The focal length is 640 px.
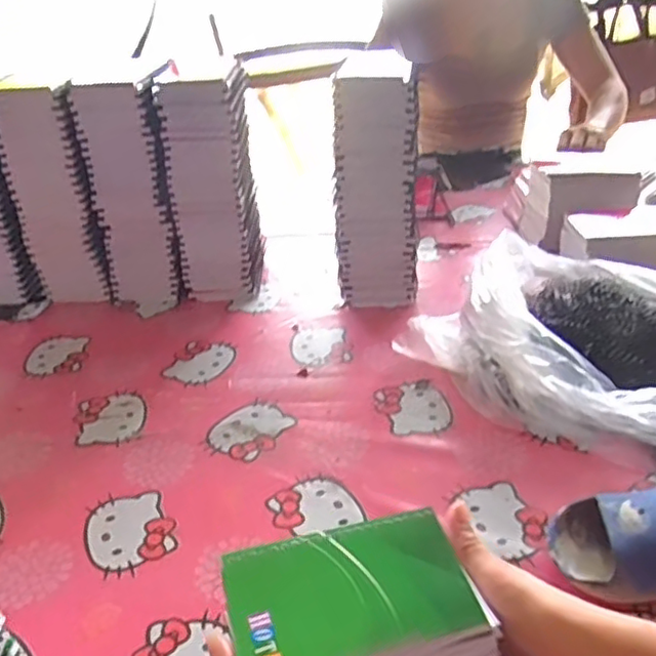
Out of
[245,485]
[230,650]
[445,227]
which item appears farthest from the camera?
[445,227]

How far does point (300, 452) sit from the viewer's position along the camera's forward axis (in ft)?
2.052

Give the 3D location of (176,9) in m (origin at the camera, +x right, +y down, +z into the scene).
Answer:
(-0.412, -0.868, 1.735)

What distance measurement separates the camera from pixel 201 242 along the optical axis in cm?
83.0

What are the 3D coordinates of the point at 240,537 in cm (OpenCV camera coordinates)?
(-7.4, 17.8, 54.2)

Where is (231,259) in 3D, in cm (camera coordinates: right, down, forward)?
(-12.9, -9.1, 85.0)

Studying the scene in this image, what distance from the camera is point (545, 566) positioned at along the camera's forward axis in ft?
1.636

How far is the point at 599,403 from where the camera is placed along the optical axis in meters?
0.572

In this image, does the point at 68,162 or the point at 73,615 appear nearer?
the point at 73,615

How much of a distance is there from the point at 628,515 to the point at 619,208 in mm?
541

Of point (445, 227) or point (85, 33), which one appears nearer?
point (445, 227)

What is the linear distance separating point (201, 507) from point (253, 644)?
253mm

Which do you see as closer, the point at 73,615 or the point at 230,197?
the point at 73,615

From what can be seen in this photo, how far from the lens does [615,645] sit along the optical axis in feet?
1.057

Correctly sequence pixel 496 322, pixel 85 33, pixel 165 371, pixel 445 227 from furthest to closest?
pixel 85 33 → pixel 445 227 → pixel 165 371 → pixel 496 322

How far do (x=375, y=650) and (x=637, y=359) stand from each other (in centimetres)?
43.0

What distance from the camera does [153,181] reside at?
799 mm

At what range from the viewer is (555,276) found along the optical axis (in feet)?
2.636

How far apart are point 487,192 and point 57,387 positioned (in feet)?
2.706

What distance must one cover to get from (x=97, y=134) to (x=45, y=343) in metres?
0.268

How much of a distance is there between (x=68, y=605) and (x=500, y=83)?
4.352 feet

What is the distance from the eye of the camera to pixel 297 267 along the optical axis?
994 millimetres

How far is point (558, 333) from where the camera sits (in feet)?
2.073
